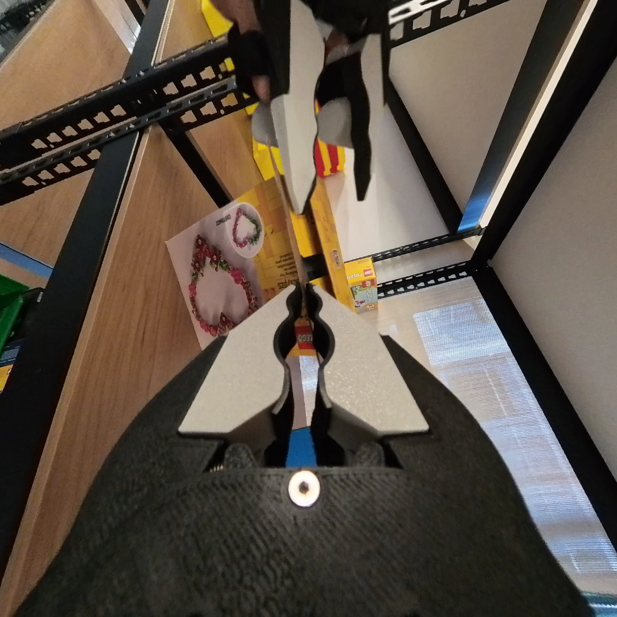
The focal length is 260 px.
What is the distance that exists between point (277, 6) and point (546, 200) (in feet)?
1.984

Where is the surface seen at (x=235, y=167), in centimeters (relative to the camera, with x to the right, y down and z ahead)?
(-17.6, -34.0, 62.4)

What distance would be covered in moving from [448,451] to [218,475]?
0.051 meters

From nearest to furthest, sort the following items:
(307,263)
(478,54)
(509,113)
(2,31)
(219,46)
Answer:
(307,263), (219,46), (509,113), (478,54), (2,31)

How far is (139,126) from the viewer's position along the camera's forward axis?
319mm

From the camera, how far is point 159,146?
336mm

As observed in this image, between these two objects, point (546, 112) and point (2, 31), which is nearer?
point (546, 112)

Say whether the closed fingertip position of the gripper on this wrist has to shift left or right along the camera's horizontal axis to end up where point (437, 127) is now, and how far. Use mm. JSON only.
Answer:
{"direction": "right", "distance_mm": 421}

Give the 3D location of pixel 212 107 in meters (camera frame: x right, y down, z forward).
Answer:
(-0.128, -0.267, 0.344)

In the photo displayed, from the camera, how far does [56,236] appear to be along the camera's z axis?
0.689m

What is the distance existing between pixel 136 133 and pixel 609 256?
0.697 m

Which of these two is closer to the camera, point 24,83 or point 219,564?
point 219,564

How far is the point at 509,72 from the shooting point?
48.9 cm

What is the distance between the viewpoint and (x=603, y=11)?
301 millimetres

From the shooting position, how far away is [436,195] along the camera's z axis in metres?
0.882

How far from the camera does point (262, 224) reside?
181 mm

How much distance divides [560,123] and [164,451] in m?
0.642

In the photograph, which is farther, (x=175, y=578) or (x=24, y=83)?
(x=24, y=83)

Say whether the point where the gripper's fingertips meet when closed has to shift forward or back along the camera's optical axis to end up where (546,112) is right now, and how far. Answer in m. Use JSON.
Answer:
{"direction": "forward", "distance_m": 0.242}

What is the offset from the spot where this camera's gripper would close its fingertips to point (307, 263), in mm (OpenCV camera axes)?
(1, -18, 24)

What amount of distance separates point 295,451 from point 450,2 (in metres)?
0.502

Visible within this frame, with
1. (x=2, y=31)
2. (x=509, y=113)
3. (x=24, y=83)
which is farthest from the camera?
(x=2, y=31)

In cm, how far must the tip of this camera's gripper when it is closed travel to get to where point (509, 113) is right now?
60.4

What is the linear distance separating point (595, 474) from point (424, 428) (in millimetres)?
751

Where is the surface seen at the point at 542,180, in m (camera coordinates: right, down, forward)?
(0.446, -0.245, 0.494)

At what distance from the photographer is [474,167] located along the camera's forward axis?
0.689 m

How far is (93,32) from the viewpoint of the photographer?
996 millimetres
